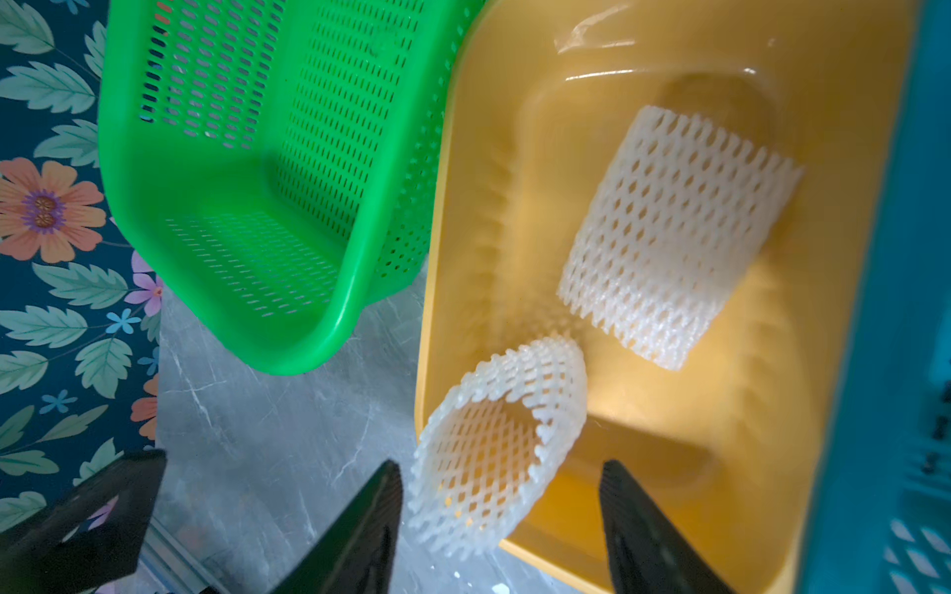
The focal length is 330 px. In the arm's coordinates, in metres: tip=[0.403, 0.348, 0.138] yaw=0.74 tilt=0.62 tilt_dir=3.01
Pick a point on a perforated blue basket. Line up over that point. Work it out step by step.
Perforated blue basket: at (876, 543)
Where the gripper would land: (540, 420)
Offset right in the picture: about 0.087 m
Offset up in the picture: about -0.002 m
Picture right, in the arm's axes = (cos(yaw), sin(yaw)) = (cos(0.74), sin(0.74)) = (0.738, 0.674)
Picture up, in the arm's axes = (-sin(yaw), cos(yaw)) = (-0.674, 0.738)
Move = offset right * picture right + offset up * picture up = 0.087 * (0.738, 0.674) + (-0.002) * (-0.674, 0.738) = (0.066, 0.057) m
Goal = tip + move = (0.403, 0.348) + (0.066, 0.057) = (0.469, 0.405) m
Length of the move = sqrt(0.066^2 + 0.057^2) = 0.087 m
Lined up before moving (within 0.02 m)? 0.087 >= 0.02, so no
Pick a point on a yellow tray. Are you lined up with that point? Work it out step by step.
Yellow tray: at (790, 69)
Where the gripper would land: (540, 420)
Offset right in the picture: about 0.094 m
Offset up in the picture: about 0.137 m
Picture right, in the arm's axes = (cos(yaw), sin(yaw)) = (cos(0.74), sin(0.74)) = (0.738, 0.674)
Picture up, in the arm's axes = (-sin(yaw), cos(yaw)) = (-0.674, 0.738)
Move = offset right * picture right + offset up * picture up = 0.094 * (0.738, 0.674) + 0.137 * (-0.674, 0.738) = (-0.023, 0.164) m
Goal = tip + move = (0.403, 0.348) + (-0.023, 0.164) = (0.380, 0.512) m
Length of the move = sqrt((-0.023)^2 + 0.164^2) = 0.166 m
Lined up (within 0.02 m)? 0.166 >= 0.02, so no
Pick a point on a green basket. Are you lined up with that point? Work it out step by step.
Green basket: at (272, 108)
Where the gripper would land: (540, 420)
Offset right in the picture: about -0.264 m
Offset up in the picture: about 0.200 m
Picture right, in the arm's axes = (cos(yaw), sin(yaw)) = (cos(0.74), sin(0.74)) = (0.738, 0.674)
Picture up, in the arm's axes = (-sin(yaw), cos(yaw)) = (-0.674, 0.738)
Move = offset right * picture right + offset up * picture up = -0.264 * (0.738, 0.674) + 0.200 * (-0.674, 0.738) = (-0.330, -0.030) m
Goal = tip + move = (0.403, 0.348) + (-0.330, -0.030) = (0.073, 0.318) m
Length of the move = sqrt((-0.330)^2 + (-0.030)^2) = 0.331 m
Lined up (within 0.02 m)? 0.331 >= 0.02, so no
